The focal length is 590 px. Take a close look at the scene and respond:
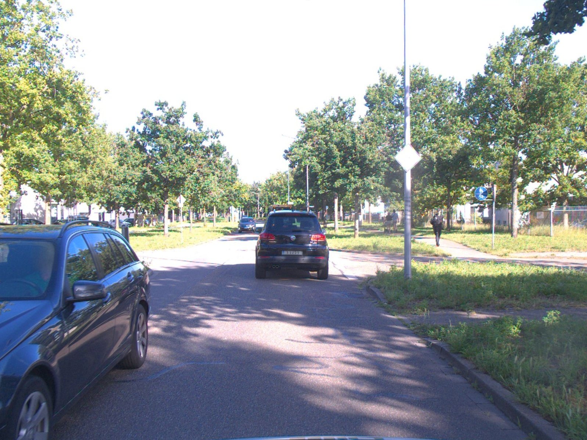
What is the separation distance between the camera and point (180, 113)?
1612 inches

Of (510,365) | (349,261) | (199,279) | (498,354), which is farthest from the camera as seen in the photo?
(349,261)

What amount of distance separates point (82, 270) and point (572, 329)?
541 cm

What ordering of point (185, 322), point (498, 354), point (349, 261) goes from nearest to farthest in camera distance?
point (498, 354)
point (185, 322)
point (349, 261)

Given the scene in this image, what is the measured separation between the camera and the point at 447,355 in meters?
6.67

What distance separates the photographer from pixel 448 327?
7733mm

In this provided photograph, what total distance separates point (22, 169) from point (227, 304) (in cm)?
3019

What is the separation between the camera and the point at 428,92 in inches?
2068

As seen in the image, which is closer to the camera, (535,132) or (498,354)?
(498,354)

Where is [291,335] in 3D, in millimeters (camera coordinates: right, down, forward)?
(-19, 1442, 7755)

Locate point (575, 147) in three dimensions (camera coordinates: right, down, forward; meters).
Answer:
(15.81, -3.85, 32.84)

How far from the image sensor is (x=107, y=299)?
4.80m

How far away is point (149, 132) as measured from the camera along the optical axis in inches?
1646

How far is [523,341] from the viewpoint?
20.5ft

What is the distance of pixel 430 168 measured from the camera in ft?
142

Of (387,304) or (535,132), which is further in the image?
(535,132)

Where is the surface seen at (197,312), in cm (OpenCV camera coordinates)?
(-154, 143, 959)

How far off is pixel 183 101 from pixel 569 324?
37842 millimetres

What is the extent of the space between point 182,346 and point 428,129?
46546mm

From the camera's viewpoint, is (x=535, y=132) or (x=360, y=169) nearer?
(x=535, y=132)

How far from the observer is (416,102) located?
52.3 meters

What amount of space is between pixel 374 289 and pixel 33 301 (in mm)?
8859

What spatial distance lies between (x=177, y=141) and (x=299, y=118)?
1081cm
